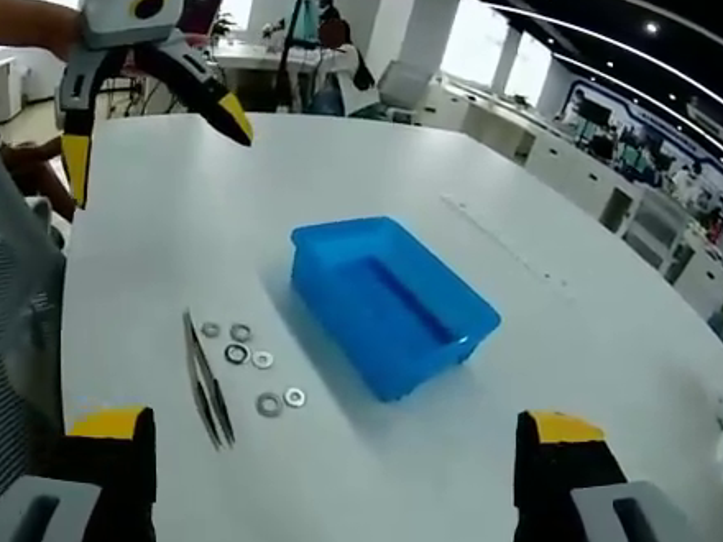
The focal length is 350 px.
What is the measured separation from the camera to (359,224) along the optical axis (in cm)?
34.8

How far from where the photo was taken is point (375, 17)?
3.769 meters

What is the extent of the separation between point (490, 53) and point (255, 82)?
14.538ft

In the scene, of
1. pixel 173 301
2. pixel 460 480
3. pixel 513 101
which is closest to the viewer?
pixel 460 480

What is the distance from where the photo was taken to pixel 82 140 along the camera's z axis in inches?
6.24

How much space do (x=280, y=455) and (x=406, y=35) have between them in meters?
4.468

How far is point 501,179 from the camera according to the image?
83.6 cm

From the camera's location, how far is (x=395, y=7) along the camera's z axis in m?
3.415

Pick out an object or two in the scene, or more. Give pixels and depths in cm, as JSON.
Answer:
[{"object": "container", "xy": [395, 301], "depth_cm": 34.4}]

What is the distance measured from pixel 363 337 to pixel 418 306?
111 millimetres

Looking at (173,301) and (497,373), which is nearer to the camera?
(173,301)

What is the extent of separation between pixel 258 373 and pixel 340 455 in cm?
8.5

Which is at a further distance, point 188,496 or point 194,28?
point 194,28

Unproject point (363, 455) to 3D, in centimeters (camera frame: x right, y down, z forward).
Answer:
(0.3, 12.5, 21.2)

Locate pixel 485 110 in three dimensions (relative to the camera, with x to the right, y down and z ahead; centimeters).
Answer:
(120.2, -150.6, 290.7)

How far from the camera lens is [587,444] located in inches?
2.95

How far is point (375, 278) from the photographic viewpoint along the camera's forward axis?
1.197 feet

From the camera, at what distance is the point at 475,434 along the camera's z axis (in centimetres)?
24.5
